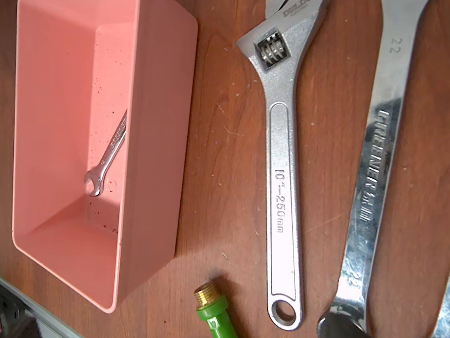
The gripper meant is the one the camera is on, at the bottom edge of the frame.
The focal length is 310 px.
In the direction the gripper is pointing, how far off is the boxed wrench at pixel <106, 156>? Answer in a sentence.
Answer:
I'd say 0.24 meters.
In which lateral direction, left or right, does the boxed wrench at pixel <106, 156> sit relative to the gripper? Answer in a sentence.
Answer:
That's left.
